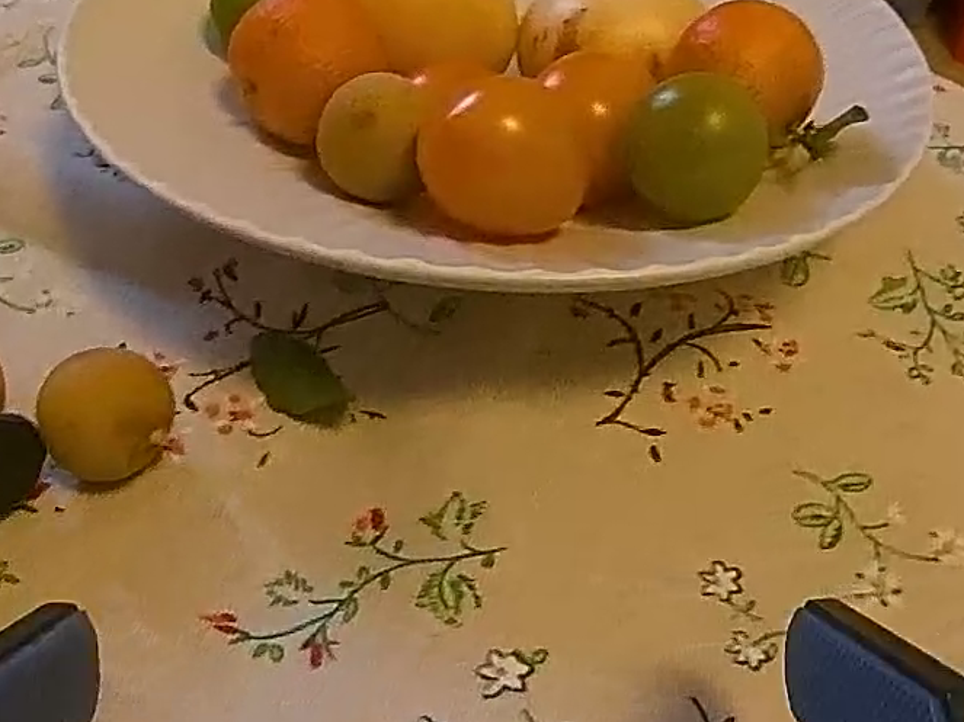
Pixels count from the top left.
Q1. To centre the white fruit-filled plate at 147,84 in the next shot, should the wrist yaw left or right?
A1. left

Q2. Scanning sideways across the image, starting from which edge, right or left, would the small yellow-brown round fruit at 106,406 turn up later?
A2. right

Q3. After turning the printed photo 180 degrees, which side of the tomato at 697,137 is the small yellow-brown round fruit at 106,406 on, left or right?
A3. right

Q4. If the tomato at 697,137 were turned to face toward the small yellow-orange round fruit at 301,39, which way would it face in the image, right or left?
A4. left

